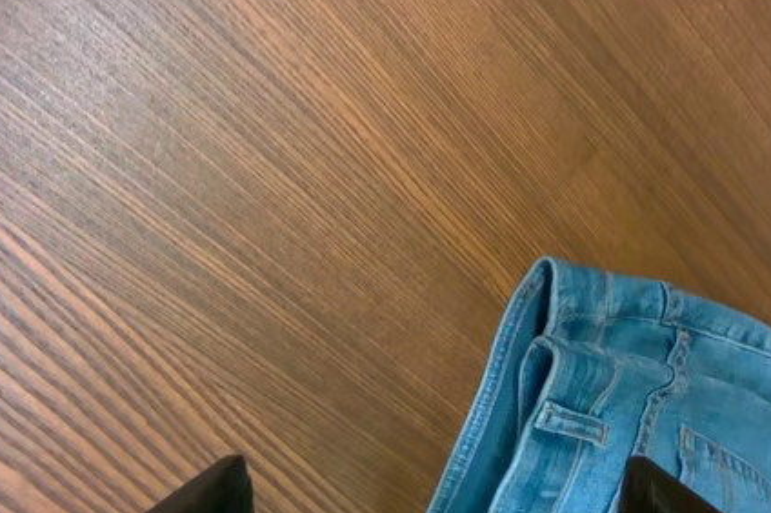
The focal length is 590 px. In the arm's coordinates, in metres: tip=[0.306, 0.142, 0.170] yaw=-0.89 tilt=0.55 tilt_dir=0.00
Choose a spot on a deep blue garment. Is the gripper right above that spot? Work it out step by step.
Deep blue garment: pixel (635, 372)
Spot straight below the gripper: (293, 334)
Offset right in the image ≈ 0.175 m
Offset up in the image ≈ -0.025 m
Image right, in the arm's axes = (cos(yaw), sin(yaw)) = (cos(-0.89), sin(-0.89)) = (0.629, -0.777)
Image up, in the arm's axes = (-sin(yaw), cos(yaw)) = (0.777, 0.629)
Move = offset right × image right + offset up × image up = 0.175 × (0.629, -0.777) + (-0.025) × (0.777, 0.629) = (0.091, -0.152) m
Goal = tip + move = (0.306, 0.142) + (0.091, -0.152) = (0.397, -0.010) m
Distance to move = √(0.091² + (-0.152)²) = 0.177 m
Lined up (within 0.02 m)? 0.177 ≥ 0.02, so no
